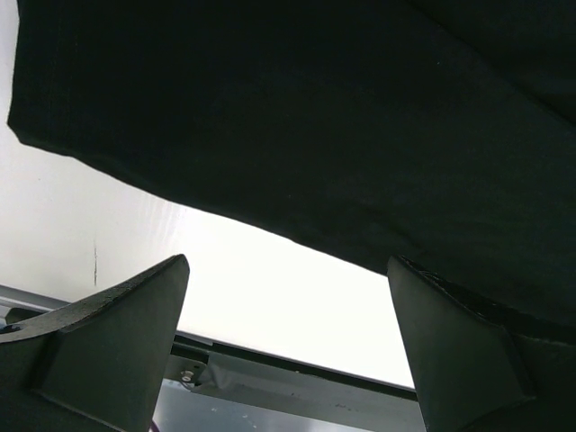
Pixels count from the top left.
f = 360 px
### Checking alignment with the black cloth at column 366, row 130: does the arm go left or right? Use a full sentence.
To bring the tool in line with the black cloth, nudge it right.

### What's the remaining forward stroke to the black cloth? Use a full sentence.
Measured along the approach axis, the fingertips are short of the black cloth by 5.3cm.

